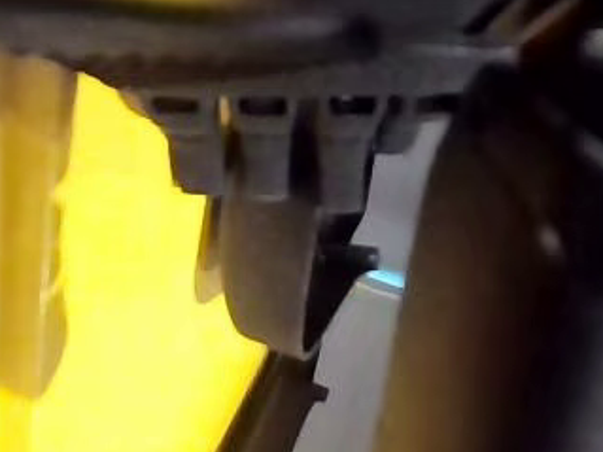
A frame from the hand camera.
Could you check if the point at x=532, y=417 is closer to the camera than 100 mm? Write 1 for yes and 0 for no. 1
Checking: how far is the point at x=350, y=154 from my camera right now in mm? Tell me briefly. It's 114 mm away.
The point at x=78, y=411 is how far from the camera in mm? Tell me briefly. Around 134 mm.
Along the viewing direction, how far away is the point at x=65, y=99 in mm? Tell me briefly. Approximately 81 mm.
